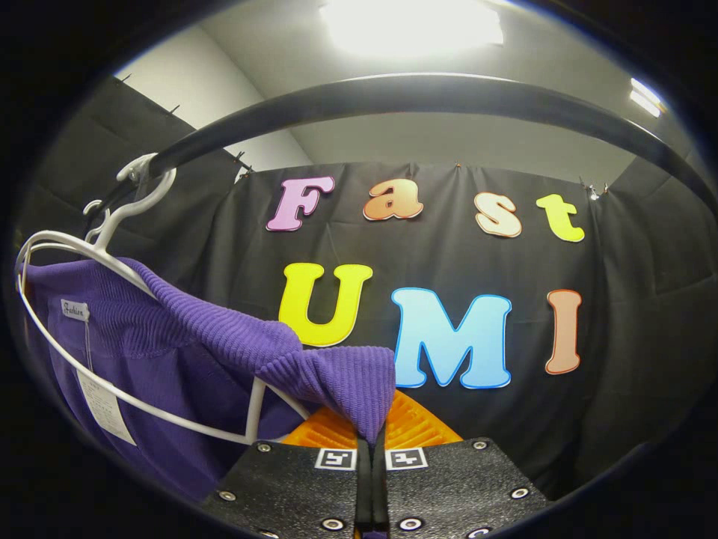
- What's the distance to pixel column 434, row 140 from the camera position (centimeters)? Digits only.
= 190
- What's the distance to pixel column 434, row 127 from the camera position (centimeters)? Digits only.
= 174
- What's the distance to pixel column 298, row 230 from the camera position (centimeters)? Digits only.
= 94
- What's the distance to pixel column 431, row 160 from the camera position (centimeters)? Digits only.
= 221
- What's the distance to pixel column 353, row 271 from the camera position (centimeters)? Digits only.
= 80
- What's the distance to pixel column 556, row 266 from the camera position (centimeters)? Digits only.
= 62
- Tell me how far into the scene pixel column 345, row 156 sits, measured from the camera. Measure in centimeters. Digits only.
= 238
